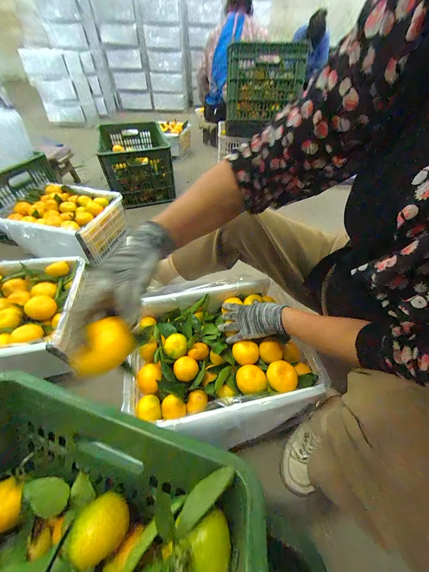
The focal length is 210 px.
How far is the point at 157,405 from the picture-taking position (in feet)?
1.413

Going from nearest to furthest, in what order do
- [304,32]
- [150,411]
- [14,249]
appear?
[150,411]
[14,249]
[304,32]

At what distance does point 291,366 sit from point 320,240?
0.292 metres

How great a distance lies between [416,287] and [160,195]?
119.0 centimetres

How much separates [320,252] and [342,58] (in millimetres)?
345

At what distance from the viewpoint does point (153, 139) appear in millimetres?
1317

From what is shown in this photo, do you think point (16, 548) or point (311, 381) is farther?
point (311, 381)

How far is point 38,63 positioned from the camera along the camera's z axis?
4.942ft

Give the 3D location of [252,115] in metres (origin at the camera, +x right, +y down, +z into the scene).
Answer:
(0.175, -0.786, 0.964)

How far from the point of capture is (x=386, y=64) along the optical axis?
0.538ft

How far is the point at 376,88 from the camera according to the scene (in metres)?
0.177

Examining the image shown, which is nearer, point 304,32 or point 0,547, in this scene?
point 0,547

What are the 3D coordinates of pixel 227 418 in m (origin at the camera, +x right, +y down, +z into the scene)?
(0.023, 0.248, 0.390)

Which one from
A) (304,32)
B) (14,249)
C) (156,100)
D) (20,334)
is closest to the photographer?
(20,334)

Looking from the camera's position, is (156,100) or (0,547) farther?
(156,100)

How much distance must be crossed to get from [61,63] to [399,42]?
2.405 m

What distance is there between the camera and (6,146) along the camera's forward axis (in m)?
0.809

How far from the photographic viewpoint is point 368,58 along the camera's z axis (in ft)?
0.560

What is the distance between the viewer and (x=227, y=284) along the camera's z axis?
0.592m

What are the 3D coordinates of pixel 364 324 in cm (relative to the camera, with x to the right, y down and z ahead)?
(21.4, 5.5, 29.9)

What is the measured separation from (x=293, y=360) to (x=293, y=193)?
365 mm

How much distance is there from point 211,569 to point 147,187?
1.240m

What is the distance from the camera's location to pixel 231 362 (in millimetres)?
496
